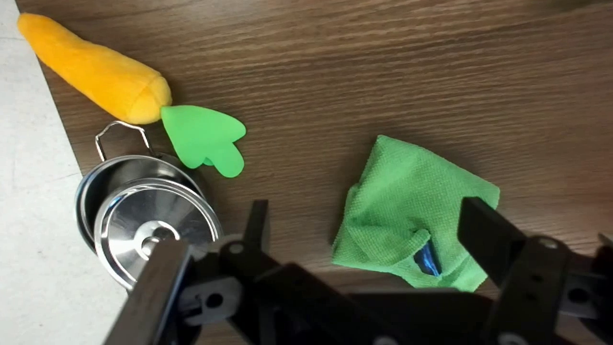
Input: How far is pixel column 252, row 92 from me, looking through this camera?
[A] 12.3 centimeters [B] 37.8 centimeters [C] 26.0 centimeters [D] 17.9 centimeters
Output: [C]
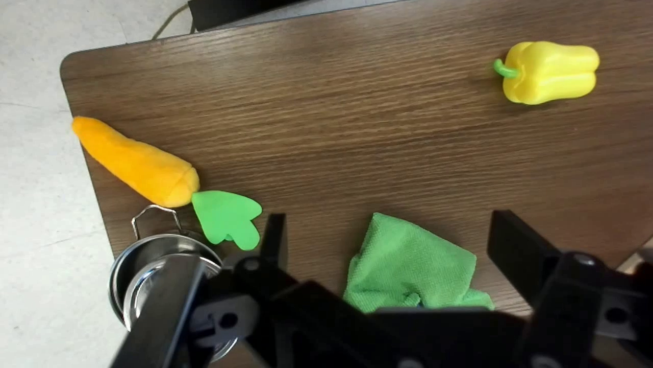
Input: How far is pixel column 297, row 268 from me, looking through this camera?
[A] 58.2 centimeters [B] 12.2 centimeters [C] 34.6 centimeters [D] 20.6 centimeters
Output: [C]
